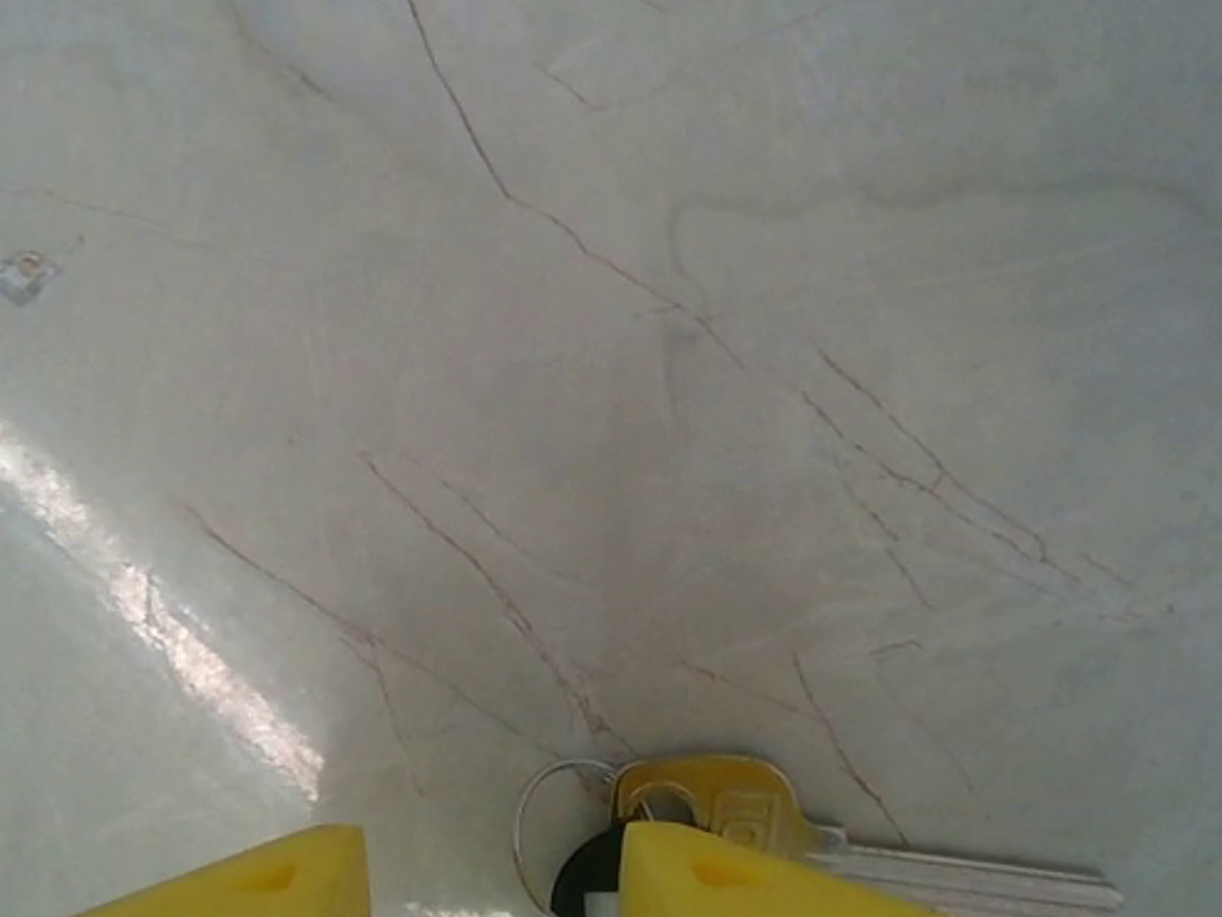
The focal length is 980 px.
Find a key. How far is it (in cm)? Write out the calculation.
Pixel: (738, 796)
Opposite edges: (626, 771), (1110, 911)
Span in the image = √((1110 − 626)² + (911 − 771)²) = 504 px
Real span ≈ 5.2 cm
Depth = focal length × real span / span in the image = 980 × 5.2 / 504 = 10.1 cm
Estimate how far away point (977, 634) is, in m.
0.100
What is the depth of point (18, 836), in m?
0.116
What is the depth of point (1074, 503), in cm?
9.7
